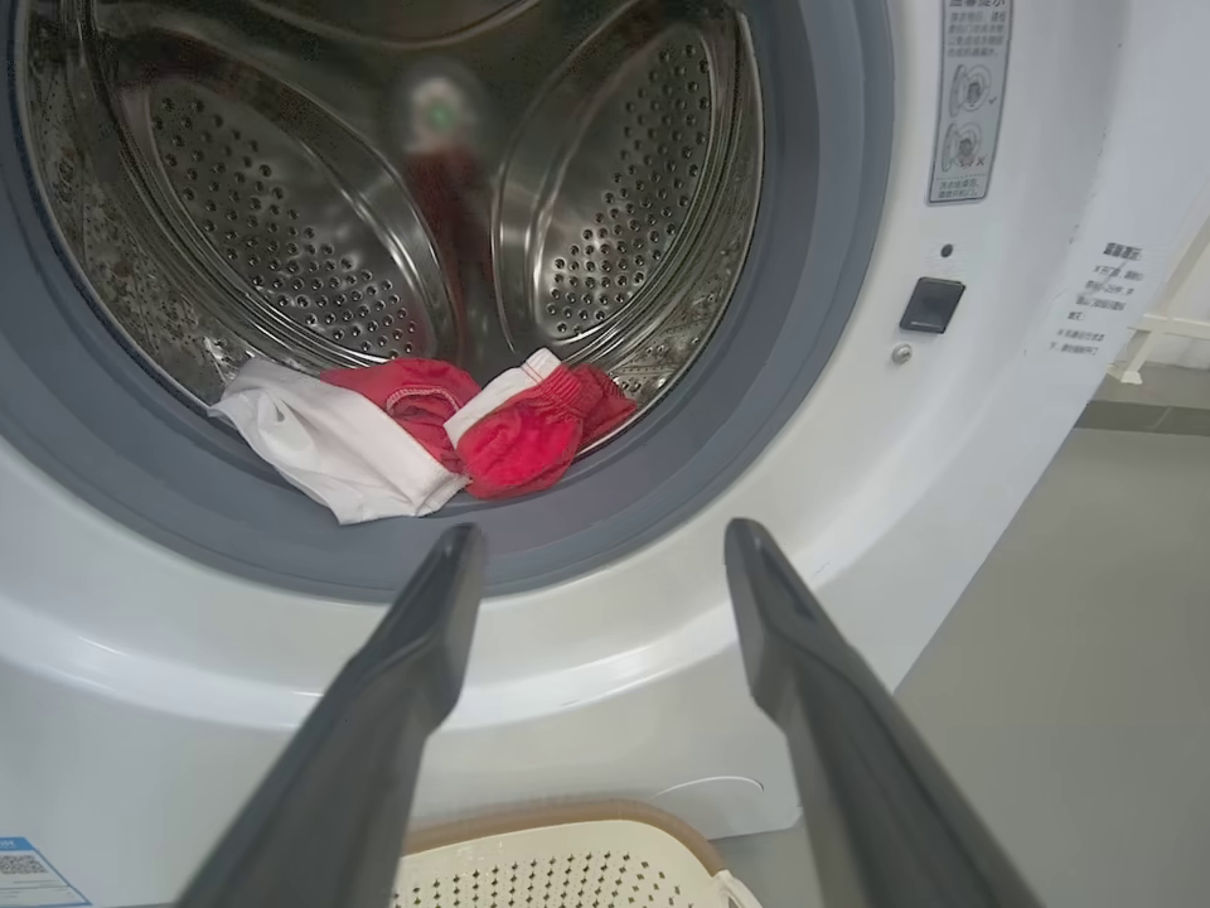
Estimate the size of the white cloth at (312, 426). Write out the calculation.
Real size ≈ 12.6 cm
Endpoints: (242, 369), (420, 515)
Apparent size = √((420 - 242)² + (515 - 369)²) = 230 px
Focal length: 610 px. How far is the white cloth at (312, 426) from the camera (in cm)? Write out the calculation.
Depth = focal length · real size / apparent size = 610 · 12.6 / 230 = 33.4 cm
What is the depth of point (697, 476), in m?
0.296
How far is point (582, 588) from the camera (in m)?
0.331
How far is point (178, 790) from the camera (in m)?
0.336
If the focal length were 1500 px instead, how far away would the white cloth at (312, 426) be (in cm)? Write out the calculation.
Depth = focal length · real size / apparent size = 1500 · 12.6 / 230 = 82.2 cm
